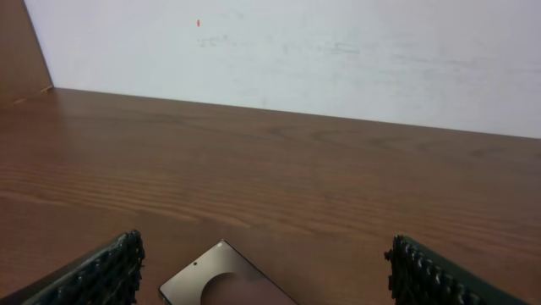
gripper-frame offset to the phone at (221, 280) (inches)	left 1.8 / down 5.6 / forward 4.0
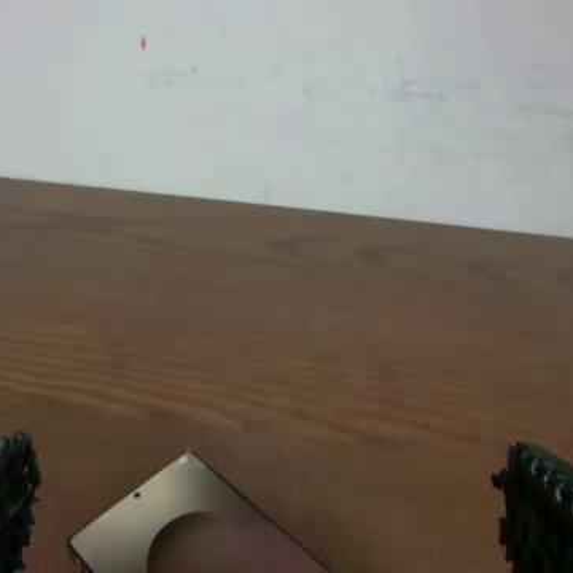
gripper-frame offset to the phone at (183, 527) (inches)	left 1.8 / down 5.6 / forward 4.0
